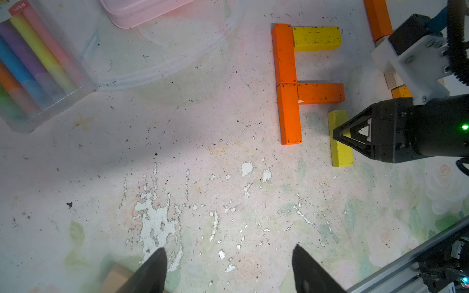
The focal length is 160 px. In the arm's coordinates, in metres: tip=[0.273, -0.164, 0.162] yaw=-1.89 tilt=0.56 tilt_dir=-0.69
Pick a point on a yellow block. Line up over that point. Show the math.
Yellow block: at (315, 38)
Going straight down, the gripper lands at: (206, 199)
Gap right in the image ≈ 0.175 m
Gap up in the image ≈ 0.239 m
Image right, in the arm's axes = (cos(yaw), sin(yaw)) = (cos(-1.89), sin(-1.89)) = (-0.314, -0.949)
Image up, in the arm's axes = (-sin(yaw), cos(yaw)) = (0.949, -0.314)
Move = gap right × image right + gap up × image up = 0.175 × (-0.314, -0.949) + 0.239 × (0.949, -0.314) = (0.172, -0.241) m
Goal = tip + move = (0.273, -0.164) + (0.172, -0.241) = (0.445, -0.405) m
Length of the move = √(0.172² + (-0.241)²) = 0.296 m
Lined up before moving (within 0.02 m)? 0.296 ≥ 0.02, so no
